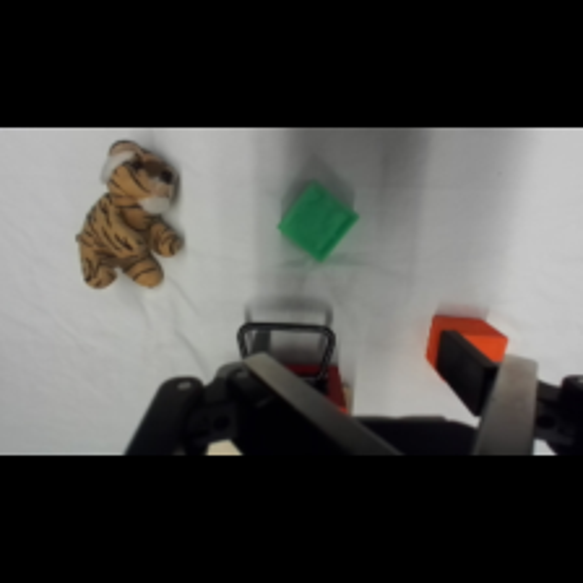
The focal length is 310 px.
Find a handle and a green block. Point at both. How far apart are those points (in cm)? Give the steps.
Handle: pixel (287, 342), depth ≈ 38.5 cm
Green block: pixel (316, 219), depth ≈ 30.9 cm
Offset in the image plane ≈ 13.5 cm
Depth offset = 38.5 - 30.9 = 7.6 cm
Straight-line distance = √(offset in the image plane² + depth offset²) = √(13.5² + 7.6²) = 15.5 cm
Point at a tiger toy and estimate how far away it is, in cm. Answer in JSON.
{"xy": [128, 217], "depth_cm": 30.5}
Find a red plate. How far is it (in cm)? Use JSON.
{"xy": [329, 386], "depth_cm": 33.8}
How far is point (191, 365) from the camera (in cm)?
39.9
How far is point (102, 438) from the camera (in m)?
0.43
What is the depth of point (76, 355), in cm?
39.9
